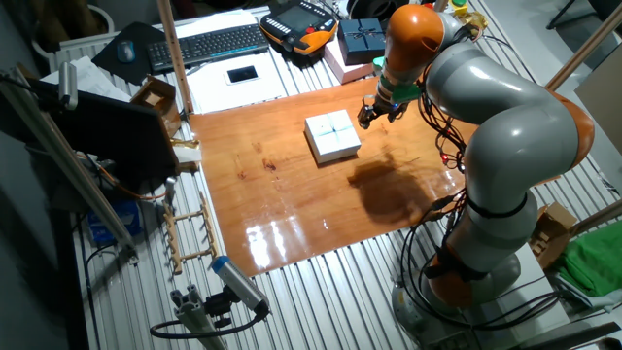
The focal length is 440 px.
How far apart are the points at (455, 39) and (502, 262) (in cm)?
49.6
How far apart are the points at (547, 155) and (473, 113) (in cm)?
17.9
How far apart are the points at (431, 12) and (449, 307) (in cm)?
65.2
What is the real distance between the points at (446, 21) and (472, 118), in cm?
27.9
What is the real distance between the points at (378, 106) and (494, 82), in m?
0.450
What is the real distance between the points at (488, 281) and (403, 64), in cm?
51.4
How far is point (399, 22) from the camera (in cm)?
96.2
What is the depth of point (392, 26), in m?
0.987
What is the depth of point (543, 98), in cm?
75.6
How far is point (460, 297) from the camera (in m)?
0.946
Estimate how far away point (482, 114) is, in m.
0.834
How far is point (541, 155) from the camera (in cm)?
69.4
